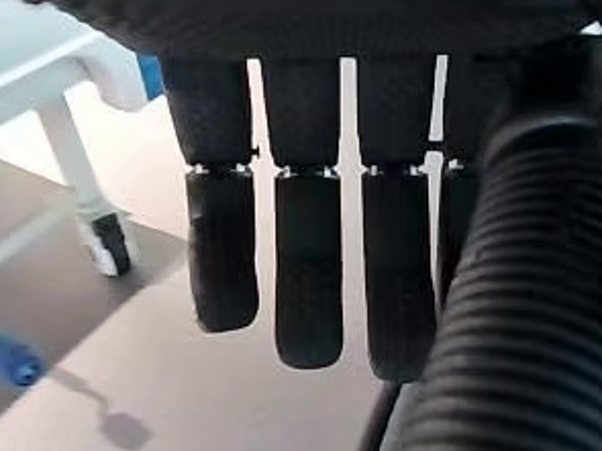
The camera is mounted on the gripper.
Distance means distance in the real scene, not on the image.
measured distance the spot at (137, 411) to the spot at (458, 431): 0.836 metres
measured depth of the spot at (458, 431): 0.052 metres
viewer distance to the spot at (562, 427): 0.049 metres
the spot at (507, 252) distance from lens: 0.061 metres
